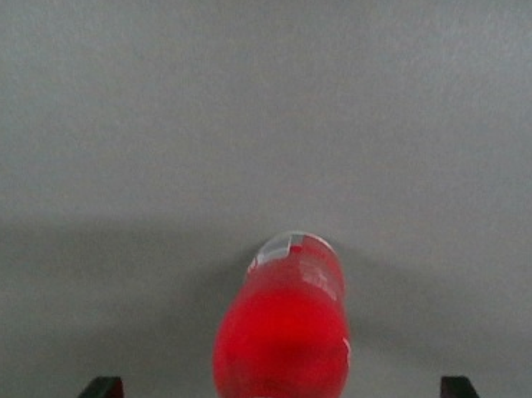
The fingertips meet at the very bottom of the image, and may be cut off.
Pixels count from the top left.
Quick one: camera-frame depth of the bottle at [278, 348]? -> 17.4 cm
